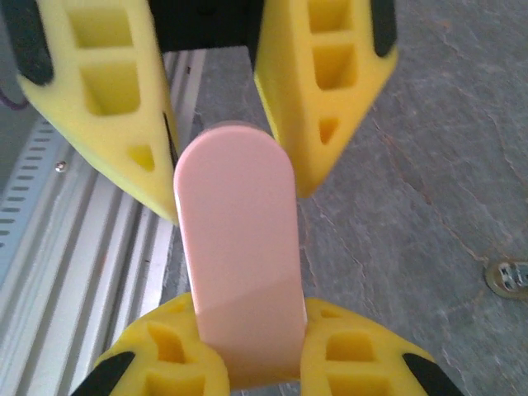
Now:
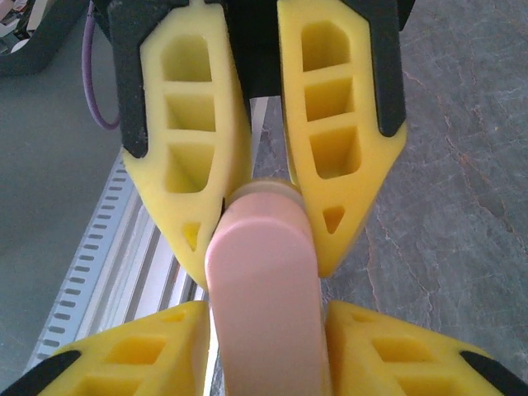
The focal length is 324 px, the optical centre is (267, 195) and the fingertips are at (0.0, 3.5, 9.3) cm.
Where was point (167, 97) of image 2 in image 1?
[69, 12]
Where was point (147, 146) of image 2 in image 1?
[52, 70]
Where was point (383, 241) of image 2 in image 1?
[318, 219]
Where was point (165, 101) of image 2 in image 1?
[67, 16]
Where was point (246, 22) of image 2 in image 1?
out of view
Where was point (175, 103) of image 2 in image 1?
[79, 20]
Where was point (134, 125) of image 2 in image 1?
[31, 47]
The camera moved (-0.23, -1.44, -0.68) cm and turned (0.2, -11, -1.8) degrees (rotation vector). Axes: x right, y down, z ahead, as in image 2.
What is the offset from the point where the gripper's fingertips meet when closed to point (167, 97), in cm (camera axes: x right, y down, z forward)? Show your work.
Same point in image 1: (69, 12)
Lens distortion: small
Corrected for the turn = (69, 12) rotated by (-0.2, 11, 1.8) degrees = (152, 25)
Disparity in y = 25 − 97 = -72 px
Pixels from centre = 25 − 195 = -170 px
Depth = (focal length × move down − pixels from centre × move ahead) ÷ disparity = (324 × (-1.44) − (-170) × (-0.68)) ÷ (-72) = (-466.56 − 115.6) ÷ (-72) = -582.16 ÷ (-72) = 8.1 cm
Right of the camera = (x − centre x) × depth ÷ focal length = (167 − 267) × 8.1 ÷ 324 = -2.5 cm
Down from the camera = (y − centre y) × depth ÷ focal length = (97 − 195) × 8.1 ÷ 324 = -2.4 cm
From the fingertips = (right, down, depth) − fingertips = (-2.5, -2.4, 8.1) − (0.0, 3.5, 9.3) = (-2.5, -5.9, -1.2) cm
If I closed now, would that point be between the fingertips? no
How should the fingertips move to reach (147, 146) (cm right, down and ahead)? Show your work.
Same point in image 1: (52, 70)
Lens distortion: small
Corrected for the turn = (52, 70) rotated by (-0.2, 11, 1.8) degrees = (136, 78)
Disparity in y = 78 − 146 = -68 px
Pixels from centre = 78 − 195 = -117 px
Depth = (focal length × move down − pixels from centre × move ahead) ÷ disparity = (324 × (-1.44) − (-117) × (-0.68)) ÷ (-68) = (-466.56 − 79.56) ÷ (-68) = -546.12 ÷ (-68) = 8.0 cm
Right of the camera = (x − centre x) × depth ÷ focal length = (147 − 267) × 8.0 ÷ 324 = -3.0 cm
Down from the camera = (y − centre y) × depth ÷ focal length = (146 − 195) × 8.0 ÷ 324 = -1.2 cm
From the fingertips = (right, down, depth) − fingertips = (-3.0, -1.2, 8.0) − (0.0, 3.5, 9.3) = (-3.0, -4.7, -1.3) cm
If I closed now, would that point be between the fingertips? no
